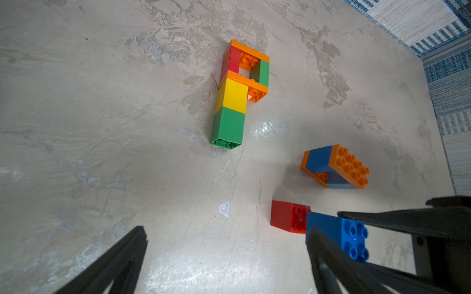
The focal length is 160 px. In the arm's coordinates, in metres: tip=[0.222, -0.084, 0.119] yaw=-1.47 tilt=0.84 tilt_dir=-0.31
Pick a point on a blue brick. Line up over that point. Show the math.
Blue brick: at (338, 234)
Where the gripper would land: (191, 215)
Gap right in the picture ≈ 0.117 m
Gap up in the picture ≈ -0.012 m
Picture right, in the arm's axes = (cos(yaw), sin(yaw)) = (cos(-1.47), sin(-1.47)) = (0.101, -0.995)
Picture up, in the arm's axes = (-sin(yaw), cos(yaw)) = (0.995, 0.101)
Move = gap right × picture right + gap up × picture up = 0.117 × (0.101, -0.995) + (-0.012) × (0.995, 0.101) = (0.000, -0.118) m
Goal = tip + move = (0.222, -0.084) + (0.000, -0.118) = (0.222, -0.202) m
Length of the move = √(0.000² + (-0.118)²) = 0.118 m
Lined up before the move (within 0.02 m)? 0.118 ≥ 0.02, so no
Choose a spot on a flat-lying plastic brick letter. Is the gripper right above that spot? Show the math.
Flat-lying plastic brick letter: at (233, 94)
Where the gripper would land: (191, 215)
Gap right in the picture ≈ 0.038 m
Gap up in the picture ≈ 0.135 m
Picture right, in the arm's axes = (cos(yaw), sin(yaw)) = (cos(-1.47), sin(-1.47)) = (0.101, -0.995)
Picture up, in the arm's axes = (-sin(yaw), cos(yaw)) = (0.995, 0.101)
Move = gap right × picture right + gap up × picture up = 0.038 × (0.101, -0.995) + 0.135 × (0.995, 0.101) = (0.138, -0.024) m
Goal = tip + move = (0.222, -0.084) + (0.138, -0.024) = (0.360, -0.108) m
Length of the move = √(0.138² + (-0.024)²) = 0.140 m
Lined up (within 0.02 m)? 0.140 ≥ 0.02, so no
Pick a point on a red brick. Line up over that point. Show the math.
Red brick: at (288, 216)
Where the gripper would land: (191, 215)
Gap right in the picture ≈ 0.112 m
Gap up in the picture ≈ -0.004 m
Picture right, in the arm's axes = (cos(yaw), sin(yaw)) = (cos(-1.47), sin(-1.47)) = (0.101, -0.995)
Picture up, in the arm's axes = (-sin(yaw), cos(yaw)) = (0.995, 0.101)
Move = gap right × picture right + gap up × picture up = 0.112 × (0.101, -0.995) + (-0.004) × (0.995, 0.101) = (0.007, -0.112) m
Goal = tip + move = (0.222, -0.084) + (0.007, -0.112) = (0.229, -0.196) m
Length of the move = √(0.007² + (-0.112)²) = 0.112 m
Lined up before the move (within 0.02 m)? 0.112 ≥ 0.02, so no
